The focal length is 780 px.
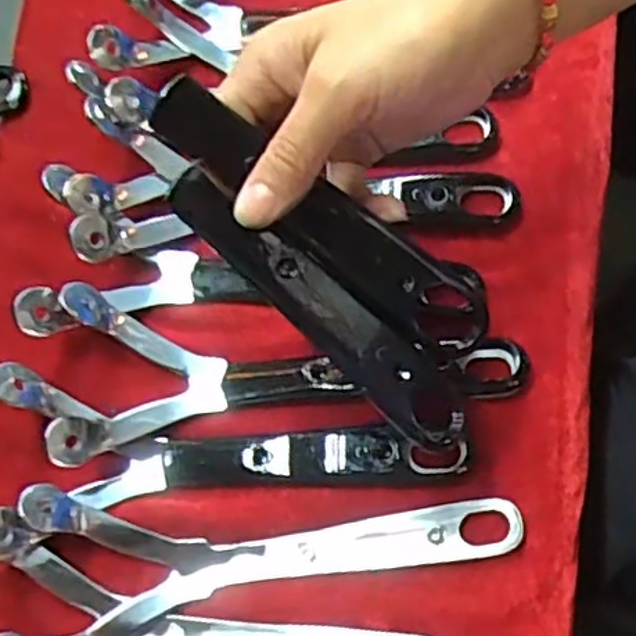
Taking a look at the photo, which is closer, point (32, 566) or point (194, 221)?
point (194, 221)

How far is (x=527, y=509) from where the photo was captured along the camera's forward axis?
0.364 metres

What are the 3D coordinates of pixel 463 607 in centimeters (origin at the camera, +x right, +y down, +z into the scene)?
(6.7, 13.4, 34.7)

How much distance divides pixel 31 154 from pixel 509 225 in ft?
0.869

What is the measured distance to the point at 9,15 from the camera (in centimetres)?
51.0

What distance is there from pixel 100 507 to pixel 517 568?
0.201 metres

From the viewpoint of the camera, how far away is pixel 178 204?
0.289 meters

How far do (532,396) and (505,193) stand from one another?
110 mm

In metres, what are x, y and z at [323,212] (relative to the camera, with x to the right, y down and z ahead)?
(0.003, -0.039, 0.301)

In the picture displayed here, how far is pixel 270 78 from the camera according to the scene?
0.959 feet

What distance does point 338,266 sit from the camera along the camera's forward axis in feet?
0.996

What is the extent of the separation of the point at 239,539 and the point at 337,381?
89 mm

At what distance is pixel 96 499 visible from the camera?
1.268 feet

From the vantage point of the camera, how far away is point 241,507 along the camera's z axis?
379mm

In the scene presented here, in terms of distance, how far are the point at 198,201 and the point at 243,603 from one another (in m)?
0.192

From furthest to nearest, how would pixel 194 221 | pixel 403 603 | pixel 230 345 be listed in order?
pixel 230 345 → pixel 403 603 → pixel 194 221

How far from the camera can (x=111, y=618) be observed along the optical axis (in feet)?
1.201

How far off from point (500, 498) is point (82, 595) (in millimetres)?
200

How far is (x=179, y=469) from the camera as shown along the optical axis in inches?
15.38

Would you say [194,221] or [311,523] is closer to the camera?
[194,221]

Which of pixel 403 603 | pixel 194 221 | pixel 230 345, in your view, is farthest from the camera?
pixel 230 345

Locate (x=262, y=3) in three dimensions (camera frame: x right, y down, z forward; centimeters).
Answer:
(-2.9, -18.2, 48.4)

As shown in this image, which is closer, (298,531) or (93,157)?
(298,531)
